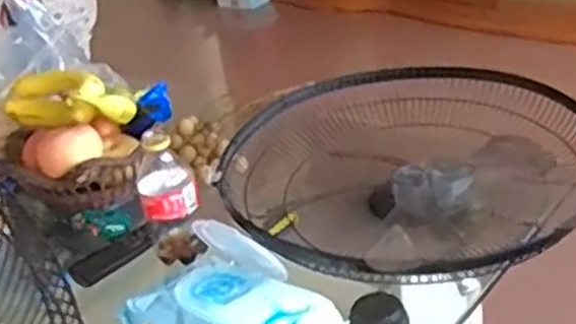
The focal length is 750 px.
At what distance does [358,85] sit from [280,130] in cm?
14.3

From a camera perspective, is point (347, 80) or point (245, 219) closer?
point (245, 219)

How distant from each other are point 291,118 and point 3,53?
622 mm

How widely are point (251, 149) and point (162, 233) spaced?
0.15m

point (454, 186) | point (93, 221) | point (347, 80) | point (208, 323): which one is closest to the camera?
point (208, 323)

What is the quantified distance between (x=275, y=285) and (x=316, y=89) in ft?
1.28

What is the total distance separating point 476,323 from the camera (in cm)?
111.0

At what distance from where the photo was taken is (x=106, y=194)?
1008mm

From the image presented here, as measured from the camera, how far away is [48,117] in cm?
104.1

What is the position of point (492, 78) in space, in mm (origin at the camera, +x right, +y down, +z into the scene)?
(274, -112, 984)

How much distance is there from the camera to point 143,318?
716 mm

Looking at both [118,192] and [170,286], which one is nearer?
[170,286]

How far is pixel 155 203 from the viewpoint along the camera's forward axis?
82.1 cm

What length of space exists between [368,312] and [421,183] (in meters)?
0.15

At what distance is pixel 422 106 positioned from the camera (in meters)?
1.02

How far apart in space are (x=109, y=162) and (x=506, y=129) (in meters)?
0.52

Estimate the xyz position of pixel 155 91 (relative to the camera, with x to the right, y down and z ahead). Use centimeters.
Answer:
(-17.8, -9.5, 103.1)

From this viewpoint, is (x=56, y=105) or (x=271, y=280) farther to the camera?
(x=56, y=105)

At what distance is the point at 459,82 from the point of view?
102.1 cm

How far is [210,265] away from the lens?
0.75 metres

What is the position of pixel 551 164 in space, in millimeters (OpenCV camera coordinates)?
(309, 3, 857)

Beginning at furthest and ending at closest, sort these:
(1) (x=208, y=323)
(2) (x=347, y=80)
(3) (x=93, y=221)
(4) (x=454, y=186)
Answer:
1. (2) (x=347, y=80)
2. (3) (x=93, y=221)
3. (4) (x=454, y=186)
4. (1) (x=208, y=323)

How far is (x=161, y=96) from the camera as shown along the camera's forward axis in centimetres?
103.9
